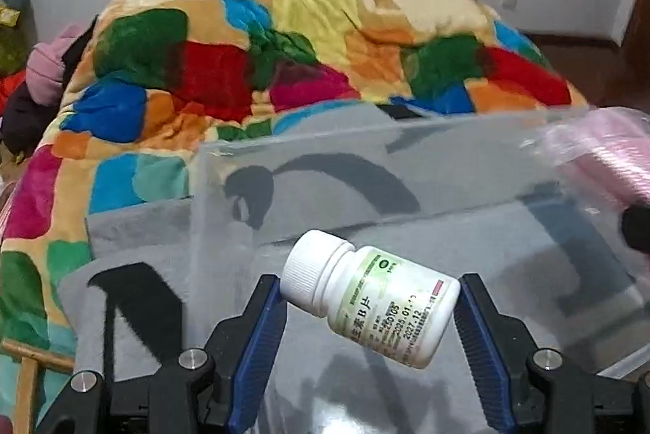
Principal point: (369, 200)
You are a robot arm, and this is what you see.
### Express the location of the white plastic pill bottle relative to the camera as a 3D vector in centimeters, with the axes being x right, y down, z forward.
(0.1, 3.1, 10.4)

